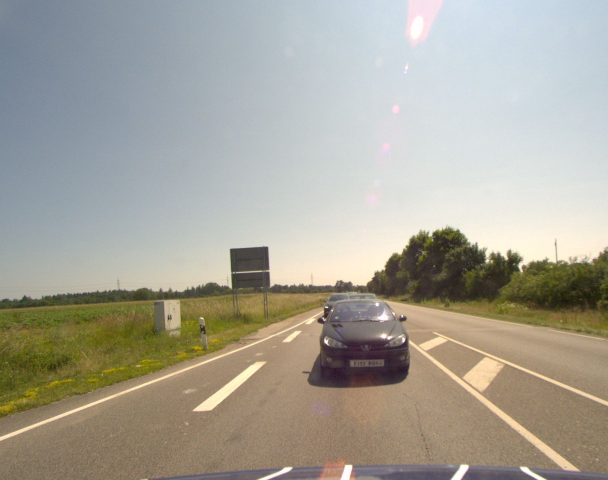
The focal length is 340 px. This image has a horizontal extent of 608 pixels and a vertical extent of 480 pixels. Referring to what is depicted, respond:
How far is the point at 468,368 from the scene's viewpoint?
251 inches

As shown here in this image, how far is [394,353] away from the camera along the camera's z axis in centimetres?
565

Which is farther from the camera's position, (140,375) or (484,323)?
(484,323)

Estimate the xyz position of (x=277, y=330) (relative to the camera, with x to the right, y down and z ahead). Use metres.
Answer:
(-1.13, 4.14, 15.60)

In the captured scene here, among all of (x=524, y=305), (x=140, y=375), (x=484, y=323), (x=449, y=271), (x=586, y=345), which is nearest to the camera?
(x=140, y=375)

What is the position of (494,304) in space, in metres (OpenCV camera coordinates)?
(14.87, 4.84, 24.40)

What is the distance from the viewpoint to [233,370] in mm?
7599

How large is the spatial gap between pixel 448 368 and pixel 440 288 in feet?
128

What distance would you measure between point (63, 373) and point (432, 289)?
1898 inches

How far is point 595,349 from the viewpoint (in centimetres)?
767

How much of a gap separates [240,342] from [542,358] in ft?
30.6

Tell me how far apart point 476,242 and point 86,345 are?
36.6m

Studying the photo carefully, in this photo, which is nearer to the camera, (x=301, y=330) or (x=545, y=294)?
(x=301, y=330)

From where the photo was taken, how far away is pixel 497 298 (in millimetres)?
24114

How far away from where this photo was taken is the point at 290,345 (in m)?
10.7

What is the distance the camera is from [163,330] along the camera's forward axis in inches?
496

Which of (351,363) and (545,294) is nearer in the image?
(351,363)

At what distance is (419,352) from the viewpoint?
27.3 ft

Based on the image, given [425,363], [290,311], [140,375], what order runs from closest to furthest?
[425,363] → [140,375] → [290,311]

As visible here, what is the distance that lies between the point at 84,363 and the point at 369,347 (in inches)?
329

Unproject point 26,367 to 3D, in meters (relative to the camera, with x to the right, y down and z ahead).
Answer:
(-6.76, 3.19, 9.05)

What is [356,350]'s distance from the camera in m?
5.37

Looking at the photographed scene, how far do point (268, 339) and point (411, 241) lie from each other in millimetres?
44852
